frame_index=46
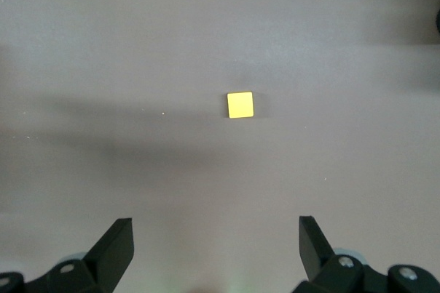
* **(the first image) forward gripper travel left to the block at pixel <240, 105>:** 16 in
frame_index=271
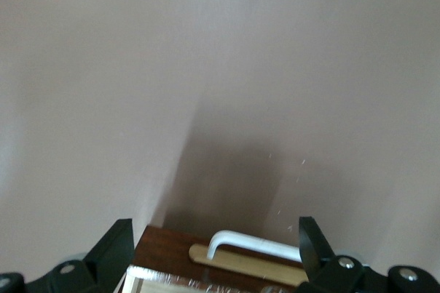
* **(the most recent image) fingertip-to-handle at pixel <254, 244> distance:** 7 in
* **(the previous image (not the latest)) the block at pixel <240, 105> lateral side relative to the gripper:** right
